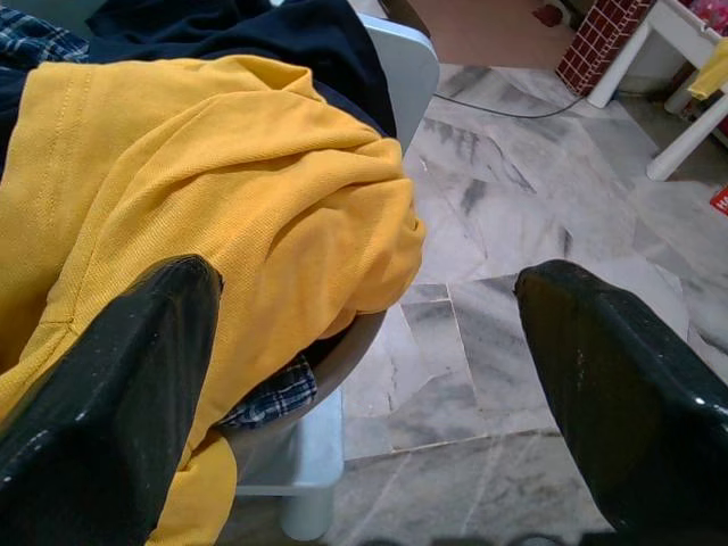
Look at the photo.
Question: what is distance of the spot at (491, 312) to the camera
Reply in plain English.
Answer: Roughly 108.5 centimeters from the viewpoint.

Question: Can you tell how far the spot at (208, 469) is from the camera? Reply in plain English.
Answer: Somewhere near 20.9 centimeters.

Question: If you measured straight from the spot at (480, 507) to the spot at (538, 319) with a ruler, what would you get? Reply in plain English.
Answer: 85.7 centimeters

Question: So how far is the spot at (605, 340) from the spot at (491, 312)? Reply in plain English.
Answer: ~105.2 centimeters

Question: Looking at this photo, what's the depth of the spot at (480, 507)? Reply in plain English.
Answer: I'd say 82.3 centimeters.

